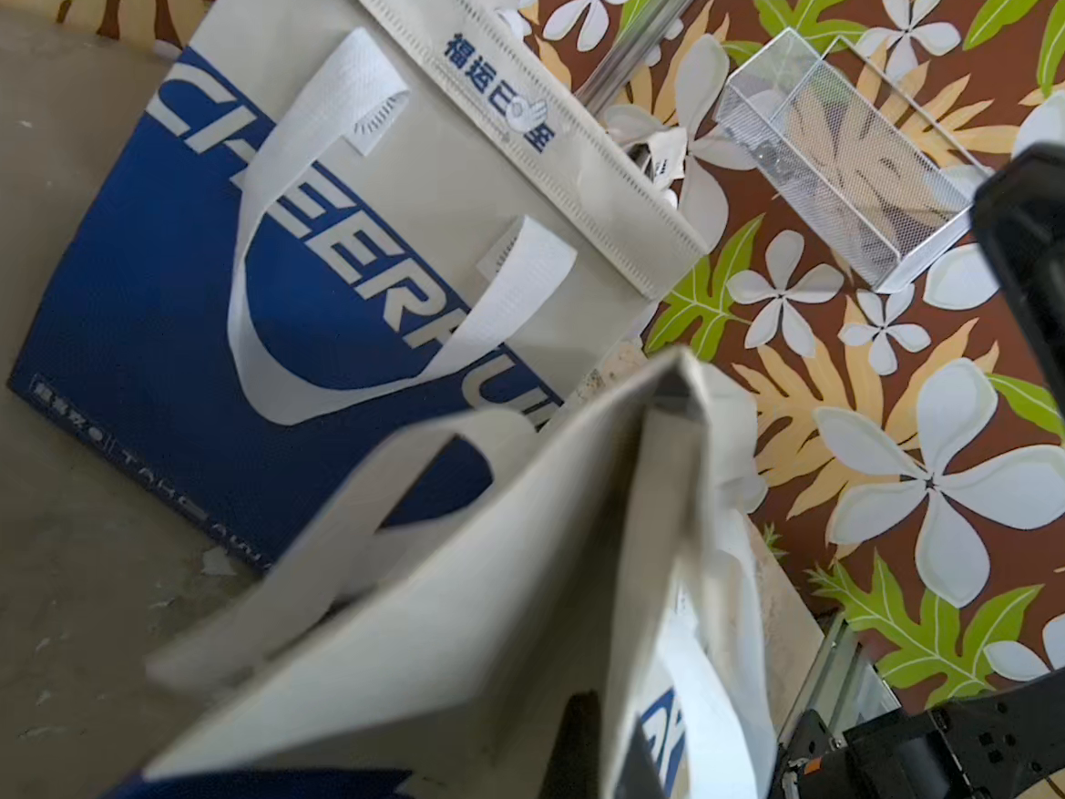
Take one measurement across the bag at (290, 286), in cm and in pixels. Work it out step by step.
Actual size ≈ 26.5 cm
Edge pixels: (121, 466), (519, 43)
Size in the image = sqrt((519 - 121)^2 + (466 - 43)^2) = 581 px
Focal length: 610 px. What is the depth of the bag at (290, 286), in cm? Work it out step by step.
Distance from the camera = focal length * actual size / size in the image = 610 * 26.5 / 581 = 27.8 cm
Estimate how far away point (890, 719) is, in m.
0.462
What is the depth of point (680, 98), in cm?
84.6
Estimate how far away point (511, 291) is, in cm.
24.0
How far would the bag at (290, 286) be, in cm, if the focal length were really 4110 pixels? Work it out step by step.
Distance from the camera = focal length * actual size / size in the image = 4110 * 26.5 / 581 = 187.5 cm
